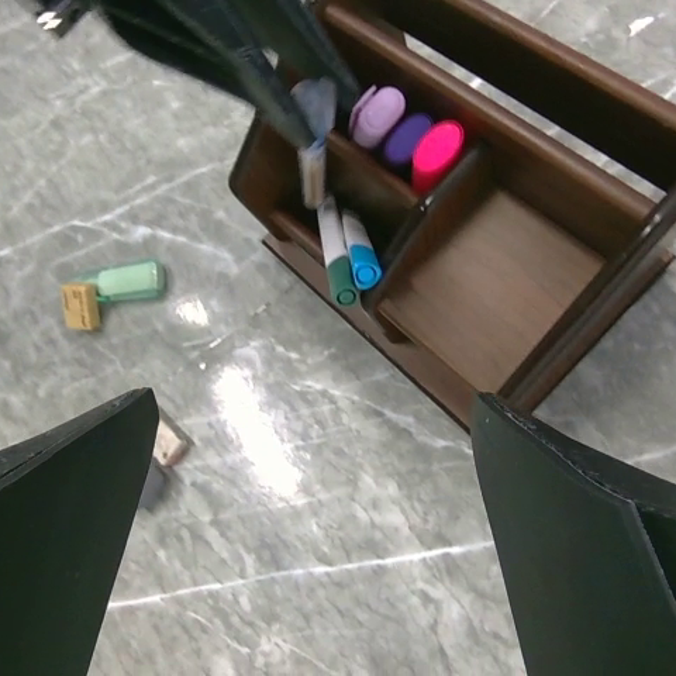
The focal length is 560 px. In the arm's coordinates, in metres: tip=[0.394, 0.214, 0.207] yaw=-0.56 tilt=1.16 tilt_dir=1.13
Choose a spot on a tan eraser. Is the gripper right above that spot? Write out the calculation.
Tan eraser: at (79, 296)
Where the gripper would land: (412, 450)
Gap right in the picture ≈ -0.229 m
Gap up in the picture ≈ 0.109 m
Picture right, in the arm's axes = (cos(yaw), sin(yaw)) = (cos(-0.56), sin(-0.56)) = (0.847, -0.531)
Picture up, in the arm's axes = (-sin(yaw), cos(yaw)) = (0.531, 0.847)
Move = gap right × picture right + gap up × picture up = -0.229 × (0.847, -0.531) + 0.109 × (0.531, 0.847) = (-0.136, 0.214) m
Goal = tip + move = (0.394, 0.214) + (-0.136, 0.214) = (0.258, 0.428) m
Distance to move = √((-0.136)² + 0.214²) = 0.254 m
Lined up (within 0.02 m)? 0.254 ≥ 0.02, so no
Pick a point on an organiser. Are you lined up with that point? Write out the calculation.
Organiser: at (513, 264)
Where the gripper would land: (412, 450)
Gap right in the picture ≈ 0.061 m
Gap up in the picture ≈ 0.075 m
Picture right, in the arm's axes = (cos(yaw), sin(yaw)) = (cos(-0.56), sin(-0.56)) = (0.847, -0.531)
Picture up, in the arm's axes = (-sin(yaw), cos(yaw)) = (0.531, 0.847)
Move = gap right × picture right + gap up × picture up = 0.061 × (0.847, -0.531) + 0.075 × (0.531, 0.847) = (0.091, 0.031) m
Goal = tip + move = (0.394, 0.214) + (0.091, 0.031) = (0.485, 0.245) m
Distance to move = √(0.091² + 0.031²) = 0.096 m
Lined up (within 0.02 m)? 0.096 ≥ 0.02, so no
